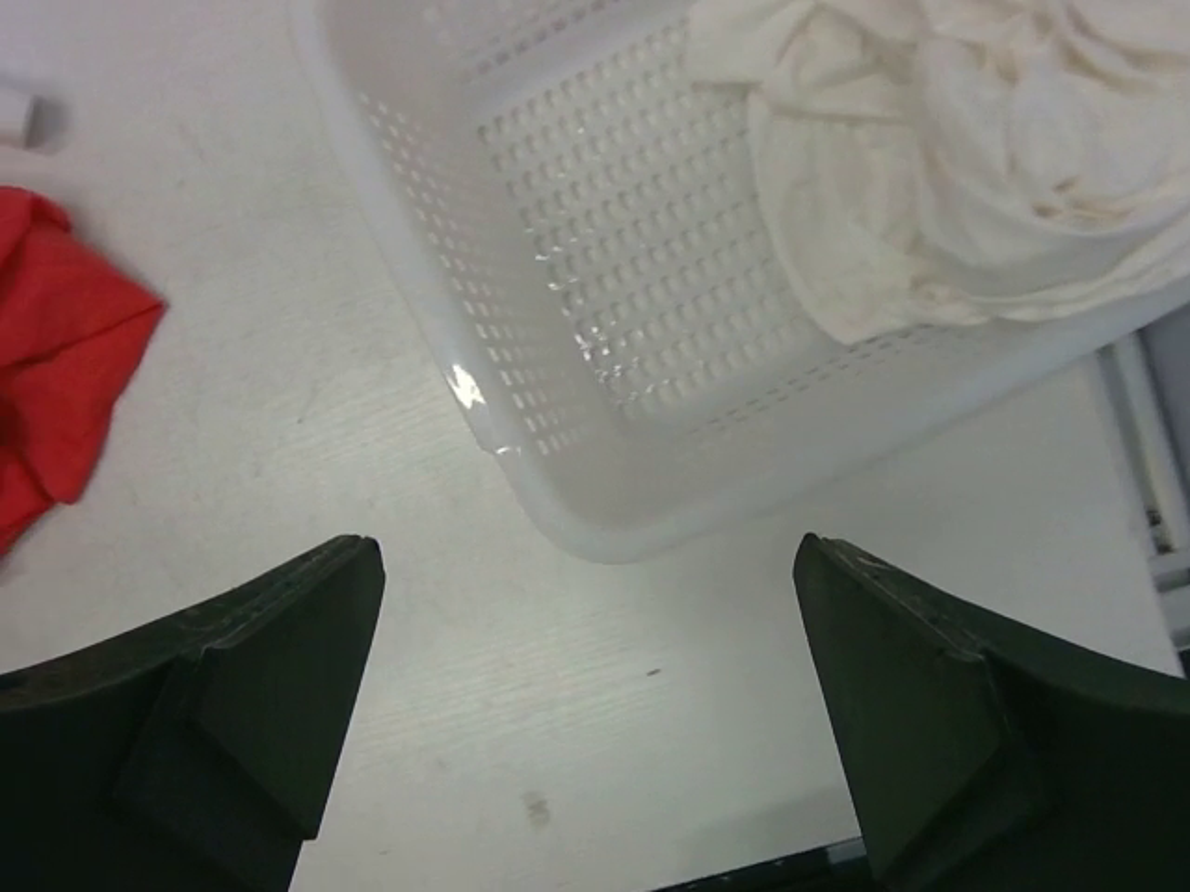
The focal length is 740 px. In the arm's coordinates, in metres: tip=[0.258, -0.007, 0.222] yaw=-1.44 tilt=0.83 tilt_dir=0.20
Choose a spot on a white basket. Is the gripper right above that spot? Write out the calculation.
White basket: at (560, 194)
Spot straight below the gripper: (612, 471)
Gap right in the picture ≈ -0.030 m
Gap up in the picture ≈ 0.137 m
Picture right, in the arm's axes = (cos(yaw), sin(yaw)) = (cos(-1.44), sin(-1.44)) = (0.130, -0.991)
Picture up, in the arm's axes = (-sin(yaw), cos(yaw)) = (0.991, 0.130)
Move = gap right × picture right + gap up × picture up = -0.030 × (0.130, -0.991) + 0.137 × (0.991, 0.130) = (0.132, 0.048) m
Goal = tip + move = (0.258, -0.007) + (0.132, 0.048) = (0.390, 0.041) m
Distance to move = √(0.132² + 0.048²) = 0.140 m
Lined up (within 0.02 m)? 0.140 ≥ 0.02, so no
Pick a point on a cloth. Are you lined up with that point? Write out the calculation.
Cloth: at (973, 162)
Spot straight below the gripper: (612, 471)
Gap right in the picture ≈ 0.124 m
Gap up in the picture ≈ 0.111 m
Picture right, in the arm's axes = (cos(yaw), sin(yaw)) = (cos(-1.44), sin(-1.44)) = (0.130, -0.991)
Picture up, in the arm's axes = (-sin(yaw), cos(yaw)) = (0.991, 0.130)
Move = gap right × picture right + gap up × picture up = 0.124 × (0.130, -0.991) + 0.111 × (0.991, 0.130) = (0.126, -0.108) m
Goal = tip + move = (0.258, -0.007) + (0.126, -0.108) = (0.384, -0.115) m
Distance to move = √(0.126² + (-0.108)²) = 0.166 m
Lined up (within 0.02 m)? 0.166 ≥ 0.02, so no
